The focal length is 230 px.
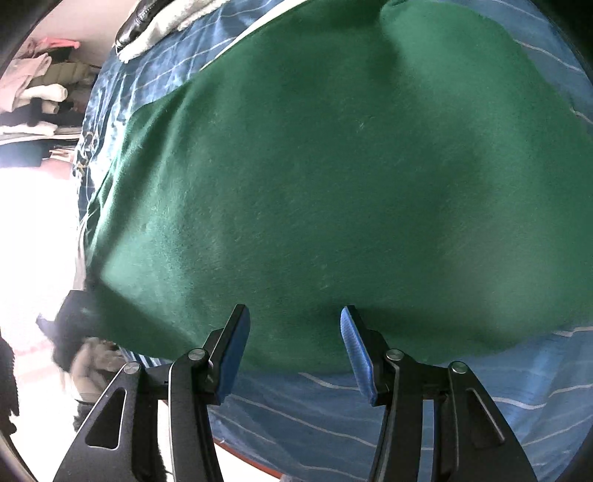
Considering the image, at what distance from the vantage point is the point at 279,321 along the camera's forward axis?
0.139 m

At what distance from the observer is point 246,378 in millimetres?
158

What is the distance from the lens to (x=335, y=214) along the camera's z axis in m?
0.124

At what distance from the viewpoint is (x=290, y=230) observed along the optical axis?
0.436 ft

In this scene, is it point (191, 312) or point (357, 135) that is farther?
point (191, 312)

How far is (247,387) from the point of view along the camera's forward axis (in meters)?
0.157

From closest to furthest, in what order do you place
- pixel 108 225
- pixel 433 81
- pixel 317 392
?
pixel 433 81, pixel 317 392, pixel 108 225

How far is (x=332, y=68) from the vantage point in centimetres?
11.7

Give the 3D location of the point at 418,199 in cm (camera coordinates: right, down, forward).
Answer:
(6.3, -2.8, 11.0)

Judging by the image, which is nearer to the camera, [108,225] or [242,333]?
[242,333]

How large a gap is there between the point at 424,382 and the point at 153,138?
0.280 metres

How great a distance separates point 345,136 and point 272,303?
0.111 meters

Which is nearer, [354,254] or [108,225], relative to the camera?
[354,254]

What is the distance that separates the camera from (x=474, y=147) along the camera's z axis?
9.6 cm

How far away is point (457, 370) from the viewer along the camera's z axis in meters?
0.062

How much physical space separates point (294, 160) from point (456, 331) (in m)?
0.143

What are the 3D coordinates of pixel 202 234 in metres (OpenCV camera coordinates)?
(-0.072, -0.012, 0.154)

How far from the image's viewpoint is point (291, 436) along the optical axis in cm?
14.4

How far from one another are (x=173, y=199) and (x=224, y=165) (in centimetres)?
5.9

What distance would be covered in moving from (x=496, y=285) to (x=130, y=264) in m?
0.312

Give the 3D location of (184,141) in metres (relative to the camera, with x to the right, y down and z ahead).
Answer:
(-0.103, -0.096, 0.164)

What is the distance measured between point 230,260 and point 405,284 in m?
0.110

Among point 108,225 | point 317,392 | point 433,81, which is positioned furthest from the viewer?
point 108,225
